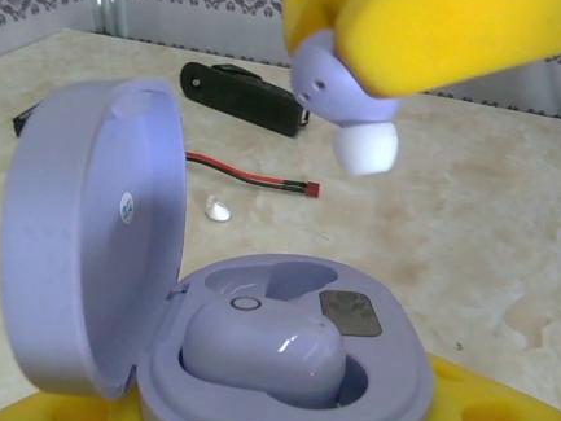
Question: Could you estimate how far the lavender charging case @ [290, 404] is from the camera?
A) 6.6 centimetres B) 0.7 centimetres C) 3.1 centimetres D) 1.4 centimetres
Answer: A

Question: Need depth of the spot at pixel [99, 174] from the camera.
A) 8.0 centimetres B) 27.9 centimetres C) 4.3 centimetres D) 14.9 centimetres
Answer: A

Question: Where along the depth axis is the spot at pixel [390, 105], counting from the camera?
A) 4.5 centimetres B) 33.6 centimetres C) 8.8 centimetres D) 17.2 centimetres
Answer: C

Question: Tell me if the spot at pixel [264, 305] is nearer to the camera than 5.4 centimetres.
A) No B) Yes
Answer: A

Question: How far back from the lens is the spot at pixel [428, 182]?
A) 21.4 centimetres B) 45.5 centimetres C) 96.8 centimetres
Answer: B

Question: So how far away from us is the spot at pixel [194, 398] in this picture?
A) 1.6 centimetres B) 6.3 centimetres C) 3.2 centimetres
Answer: B

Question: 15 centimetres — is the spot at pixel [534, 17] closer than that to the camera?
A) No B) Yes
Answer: B

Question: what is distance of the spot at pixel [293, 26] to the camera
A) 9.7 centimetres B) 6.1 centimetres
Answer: A

